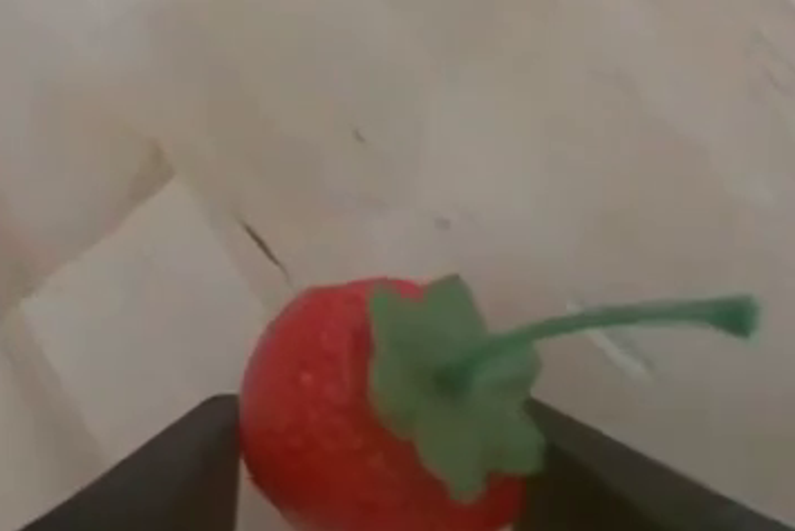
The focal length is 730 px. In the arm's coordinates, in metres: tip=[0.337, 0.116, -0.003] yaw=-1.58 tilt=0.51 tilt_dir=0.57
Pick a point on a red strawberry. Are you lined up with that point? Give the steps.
Red strawberry: pixel (350, 435)
Spot straight below the gripper: (379, 417)
Offset right in the picture ≈ 0.001 m
Offset up in the picture ≈ 0.000 m
Picture right, in the arm's axes = (cos(yaw), sin(yaw)) = (cos(-1.58), sin(-1.58)) = (-0.009, -1.000)
Picture up, in the arm's axes = (-sin(yaw), cos(yaw)) = (1.000, -0.009)
Move = offset right × picture right + offset up × picture up = 0.001 × (-0.009, -1.000) + 0.000 × (1.000, -0.009) = (0.000, -0.001) m
Target = tip + move = (0.337, 0.116) + (0.000, -0.001) = (0.337, 0.115) m
Length of the move = √(0.000² + (-0.001)²) = 0.001 m
Lined up (within 0.02 m)? 0.001 < 0.02, so yes
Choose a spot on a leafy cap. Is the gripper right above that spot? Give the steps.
Leafy cap: pixel (498, 435)
Spot straight below the gripper: (379, 417)
Offset right in the picture ≈ 0.018 m
Offset up in the picture ≈ 0.000 m
Picture right, in the arm's axes = (cos(yaw), sin(yaw)) = (cos(-1.58), sin(-1.58)) = (-0.009, -1.000)
Picture up, in the arm's axes = (-sin(yaw), cos(yaw)) = (1.000, -0.009)
Move = offset right × picture right + offset up × picture up = 0.018 × (-0.009, -1.000) + 0.000 × (1.000, -0.009) = (0.000, -0.018) m
Target = tip + move = (0.337, 0.116) + (0.000, -0.018) = (0.337, 0.098) m
Length of the move = √(0.000² + (-0.018)²) = 0.018 m
Lined up (within 0.02 m)? 0.018 < 0.02, so yes
